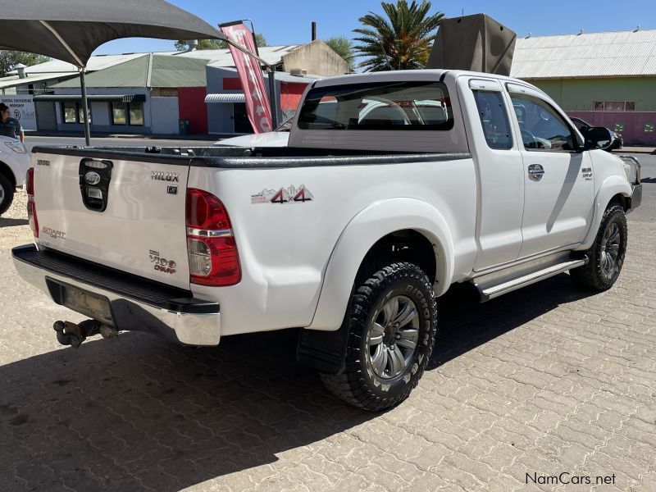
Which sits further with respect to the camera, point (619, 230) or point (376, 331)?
point (619, 230)

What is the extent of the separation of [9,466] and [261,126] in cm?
1113

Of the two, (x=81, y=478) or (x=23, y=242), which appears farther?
(x=23, y=242)

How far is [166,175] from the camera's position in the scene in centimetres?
290

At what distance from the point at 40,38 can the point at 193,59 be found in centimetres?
3615

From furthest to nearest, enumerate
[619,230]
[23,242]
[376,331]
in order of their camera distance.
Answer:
[23,242]
[619,230]
[376,331]

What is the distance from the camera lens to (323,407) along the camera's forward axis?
3.70m

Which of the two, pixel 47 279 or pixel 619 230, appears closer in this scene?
pixel 47 279

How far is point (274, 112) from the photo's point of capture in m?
12.5

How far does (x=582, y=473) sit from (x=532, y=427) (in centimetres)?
45

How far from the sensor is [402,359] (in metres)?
3.67

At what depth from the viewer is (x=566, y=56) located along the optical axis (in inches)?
1559

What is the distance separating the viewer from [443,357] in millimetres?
4434

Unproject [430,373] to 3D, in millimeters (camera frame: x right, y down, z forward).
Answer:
(677, 846, 4156)

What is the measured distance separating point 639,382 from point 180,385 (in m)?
2.92

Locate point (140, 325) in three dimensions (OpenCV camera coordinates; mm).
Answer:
(-900, 384, 3010)

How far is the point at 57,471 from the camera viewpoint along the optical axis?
118 inches

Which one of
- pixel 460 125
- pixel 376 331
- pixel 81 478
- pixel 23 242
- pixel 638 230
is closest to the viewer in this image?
pixel 81 478

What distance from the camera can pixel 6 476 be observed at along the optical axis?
117 inches

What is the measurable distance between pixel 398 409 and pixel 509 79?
271 centimetres

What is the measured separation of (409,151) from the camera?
4.55 metres

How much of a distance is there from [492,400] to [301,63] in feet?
140

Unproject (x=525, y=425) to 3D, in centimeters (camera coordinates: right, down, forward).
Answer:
(109, 99, 347)
